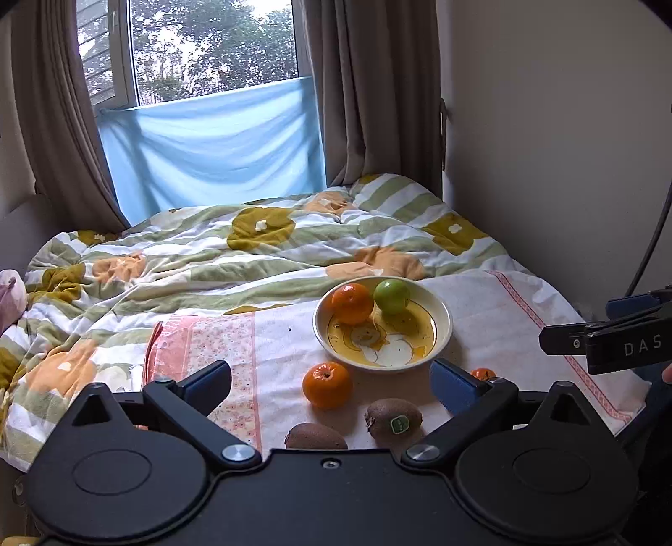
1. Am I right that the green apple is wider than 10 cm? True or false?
false
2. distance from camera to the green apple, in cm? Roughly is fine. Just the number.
46
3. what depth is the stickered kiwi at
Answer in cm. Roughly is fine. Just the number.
31
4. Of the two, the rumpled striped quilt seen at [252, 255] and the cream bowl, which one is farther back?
rumpled striped quilt
